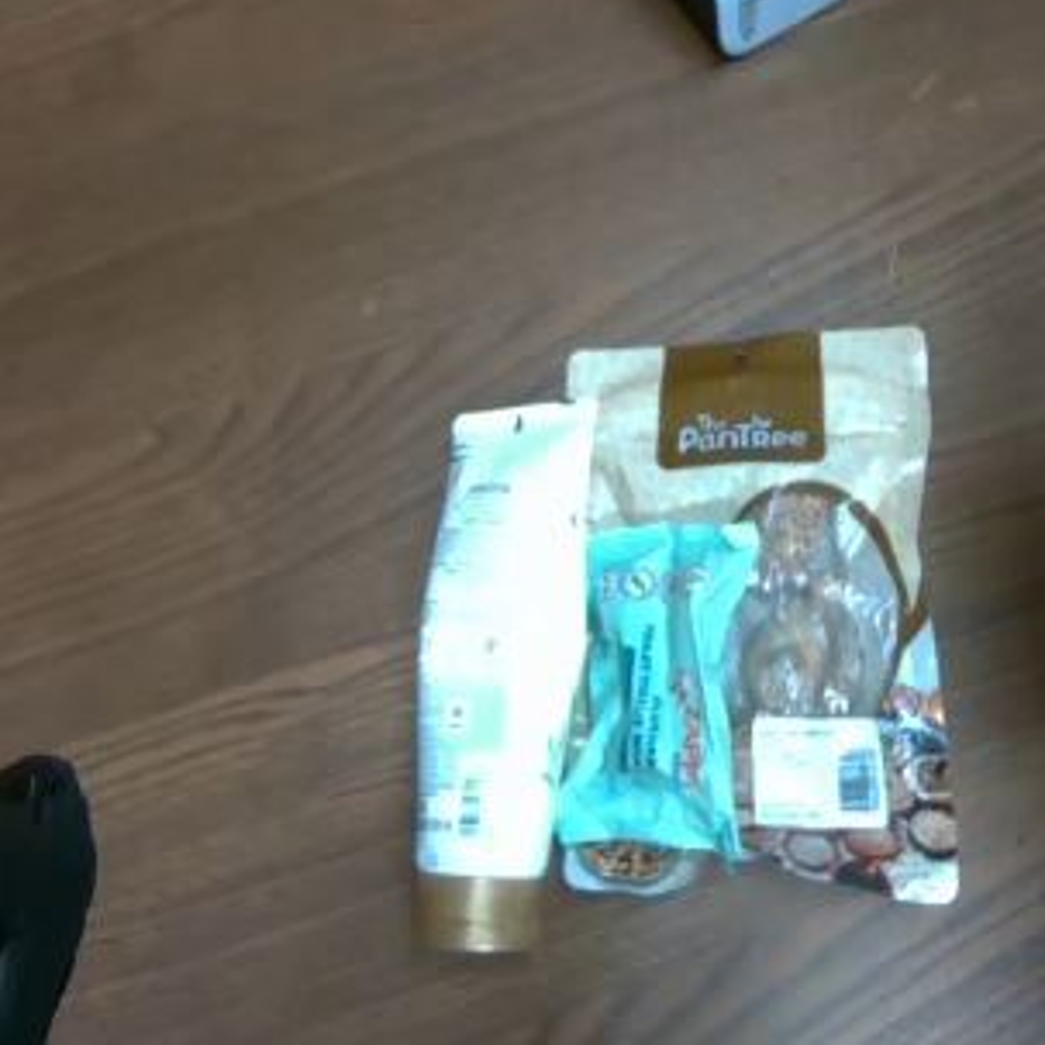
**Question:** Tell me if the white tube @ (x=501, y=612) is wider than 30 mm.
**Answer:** yes

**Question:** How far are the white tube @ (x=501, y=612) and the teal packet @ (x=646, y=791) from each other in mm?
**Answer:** The straight-line distance between the white tube @ (x=501, y=612) and the teal packet @ (x=646, y=791) is 90 mm.

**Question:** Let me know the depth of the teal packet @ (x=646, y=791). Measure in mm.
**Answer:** The camera is separated from the teal packet @ (x=646, y=791) by 421 mm.

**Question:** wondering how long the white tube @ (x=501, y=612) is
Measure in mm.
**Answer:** The overall length of the white tube @ (x=501, y=612) works out to 216 mm.

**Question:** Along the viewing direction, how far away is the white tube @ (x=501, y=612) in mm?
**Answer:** In this image, the depth of the white tube @ (x=501, y=612) is roughly 446 mm.

